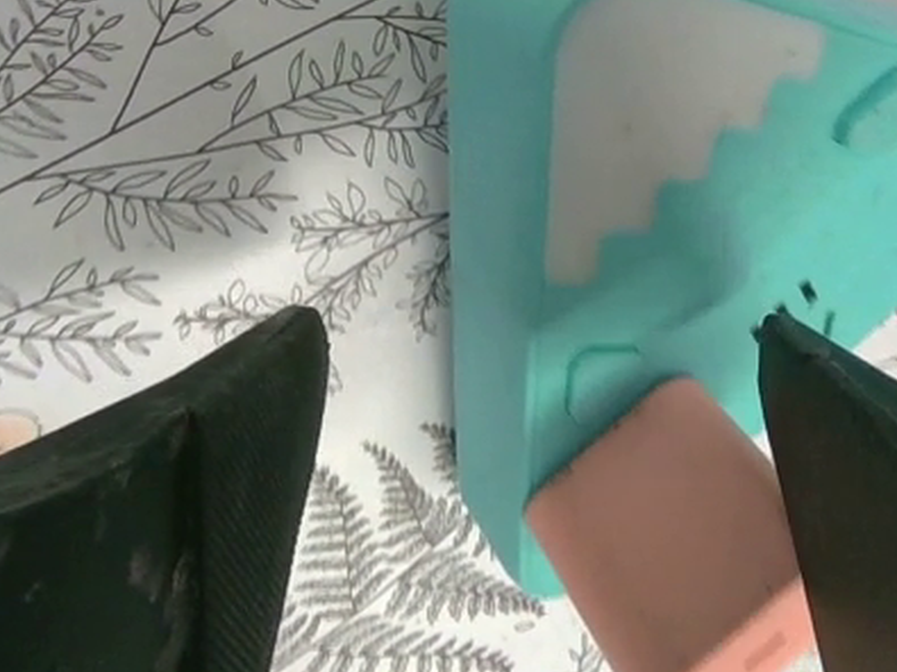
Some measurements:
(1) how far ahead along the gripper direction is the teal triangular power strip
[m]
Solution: 0.024 meters
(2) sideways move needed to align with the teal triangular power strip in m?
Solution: 0.049 meters right
